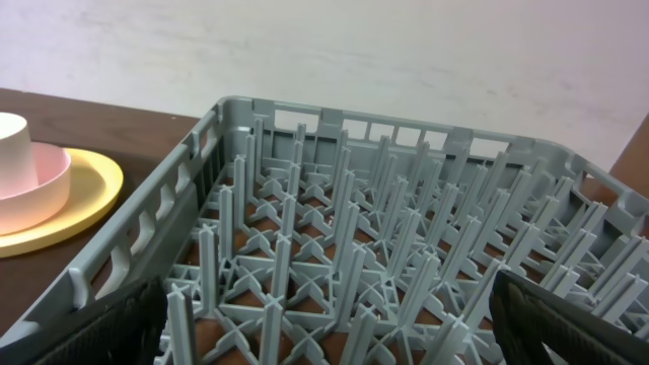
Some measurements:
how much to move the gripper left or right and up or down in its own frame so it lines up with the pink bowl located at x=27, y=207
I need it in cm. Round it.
27cm to the left / 7cm down
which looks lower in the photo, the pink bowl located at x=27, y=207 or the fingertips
the fingertips
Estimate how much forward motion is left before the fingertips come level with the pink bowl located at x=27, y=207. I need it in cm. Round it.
18cm
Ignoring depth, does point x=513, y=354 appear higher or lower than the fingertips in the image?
lower
